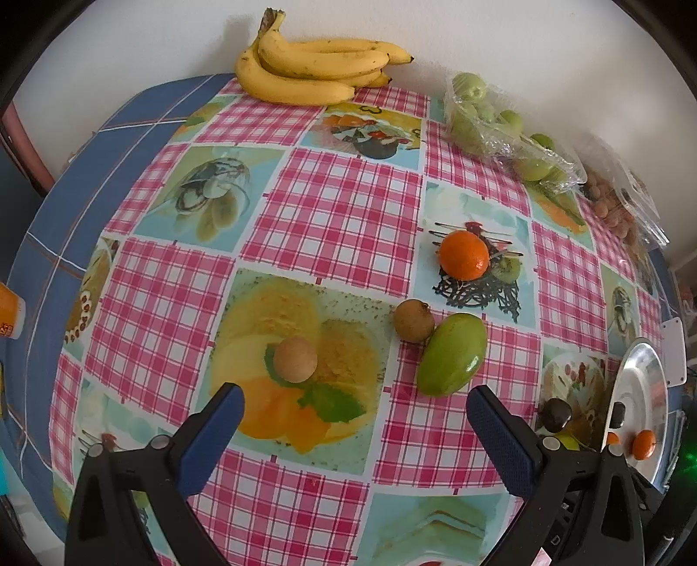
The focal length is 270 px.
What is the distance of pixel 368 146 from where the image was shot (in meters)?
0.225

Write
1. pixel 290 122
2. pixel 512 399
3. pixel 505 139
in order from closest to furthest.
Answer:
pixel 512 399 < pixel 505 139 < pixel 290 122

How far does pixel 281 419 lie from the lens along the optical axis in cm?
14.8

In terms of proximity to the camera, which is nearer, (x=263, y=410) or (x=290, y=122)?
(x=263, y=410)

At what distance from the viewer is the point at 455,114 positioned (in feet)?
0.674

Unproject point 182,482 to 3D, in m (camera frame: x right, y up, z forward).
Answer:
(-0.048, -0.049, 0.052)

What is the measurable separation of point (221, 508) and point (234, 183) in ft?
0.819

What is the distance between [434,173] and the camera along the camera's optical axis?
0.729 feet

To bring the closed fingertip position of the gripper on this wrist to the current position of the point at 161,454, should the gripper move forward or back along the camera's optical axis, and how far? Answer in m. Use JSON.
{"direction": "back", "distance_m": 0.076}

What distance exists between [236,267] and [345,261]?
0.078m

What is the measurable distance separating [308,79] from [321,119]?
0.198 feet

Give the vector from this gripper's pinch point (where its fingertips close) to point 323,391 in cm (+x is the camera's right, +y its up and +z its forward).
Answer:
(-1.8, -1.7, 2.6)

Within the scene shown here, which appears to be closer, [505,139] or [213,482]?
[213,482]

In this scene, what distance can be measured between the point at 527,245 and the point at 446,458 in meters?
0.201

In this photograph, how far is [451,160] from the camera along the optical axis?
0.766ft

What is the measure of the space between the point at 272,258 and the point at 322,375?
0.087m

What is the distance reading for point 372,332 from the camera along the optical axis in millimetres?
171

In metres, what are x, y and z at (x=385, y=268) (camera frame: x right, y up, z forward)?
(0.023, 0.026, 0.187)

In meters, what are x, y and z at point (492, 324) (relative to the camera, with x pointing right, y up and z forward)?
(0.105, -0.013, 0.182)

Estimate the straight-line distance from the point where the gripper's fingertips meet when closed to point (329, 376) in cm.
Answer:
3.4

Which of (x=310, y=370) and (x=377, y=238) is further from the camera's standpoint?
(x=377, y=238)

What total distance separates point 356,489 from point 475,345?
11.4 cm

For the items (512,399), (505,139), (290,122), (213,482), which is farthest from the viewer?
(290,122)

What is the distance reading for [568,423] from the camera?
15.8 centimetres

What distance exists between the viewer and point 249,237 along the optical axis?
18.3 cm

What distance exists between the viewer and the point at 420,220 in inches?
8.05

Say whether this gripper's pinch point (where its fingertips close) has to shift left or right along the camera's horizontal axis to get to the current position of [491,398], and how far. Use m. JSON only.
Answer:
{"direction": "right", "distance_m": 0.054}
